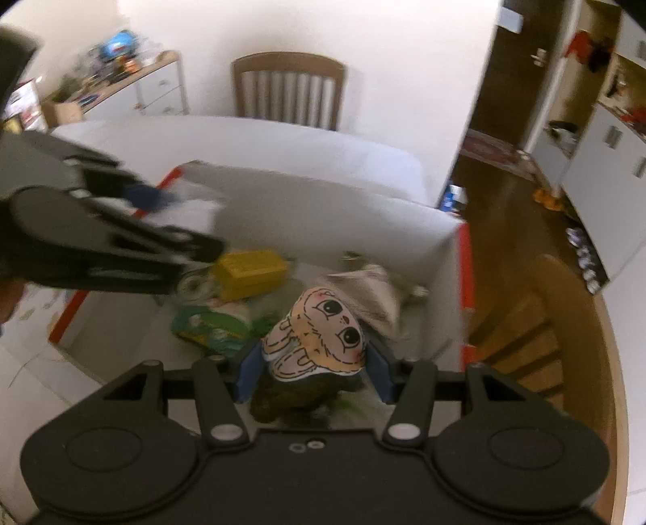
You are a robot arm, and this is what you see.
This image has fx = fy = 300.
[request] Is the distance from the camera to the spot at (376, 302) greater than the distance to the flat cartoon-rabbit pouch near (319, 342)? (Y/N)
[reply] Y
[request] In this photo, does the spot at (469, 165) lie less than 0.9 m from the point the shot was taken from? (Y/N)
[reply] N
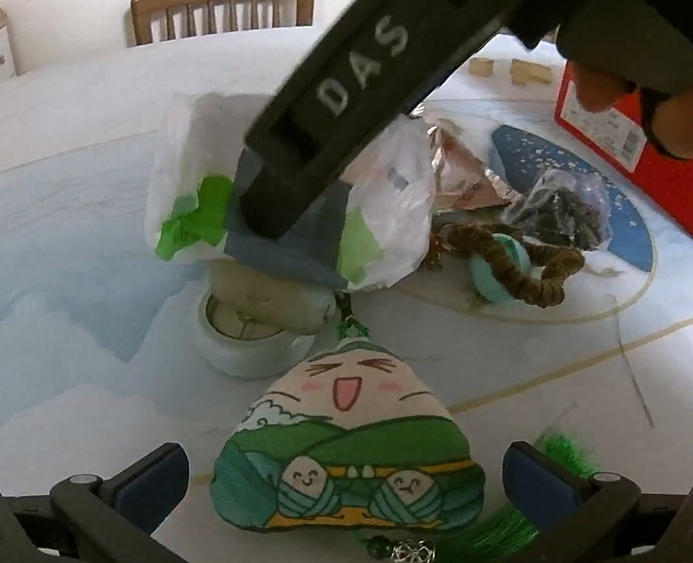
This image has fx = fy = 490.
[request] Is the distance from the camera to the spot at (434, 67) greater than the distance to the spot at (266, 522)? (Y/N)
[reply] N
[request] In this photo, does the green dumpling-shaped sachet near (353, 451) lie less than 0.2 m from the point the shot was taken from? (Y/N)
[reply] Y
